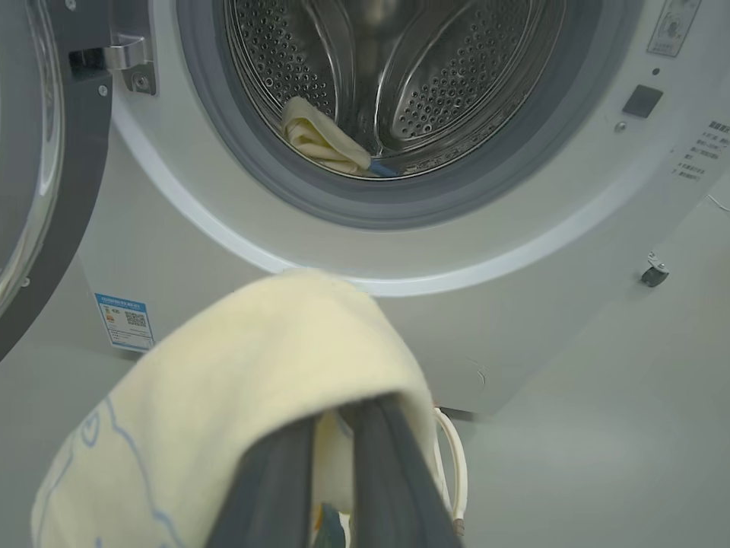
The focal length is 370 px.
Query: I want the one farther from the camera, the surface at 619,133 or the surface at 490,287.
a. the surface at 619,133 b. the surface at 490,287
Result: b.
Query: Estimate the distance between the camera and the surface at 179,308.
a. 44.7 cm b. 140.0 cm c. 65.4 cm d. 95.7 cm
Result: a.
Query: camera to the surface at 276,222 distance pls
a. 38.4 cm b. 18.5 cm
Result: a.
Query: In this picture, how far from the camera is the surface at 670,460?
a. 37.3 cm b. 65.1 cm c. 113.7 cm
Result: b.
Query: camera to the surface at 233,237 distance pls
a. 38.8 cm b. 55.7 cm
Result: a.
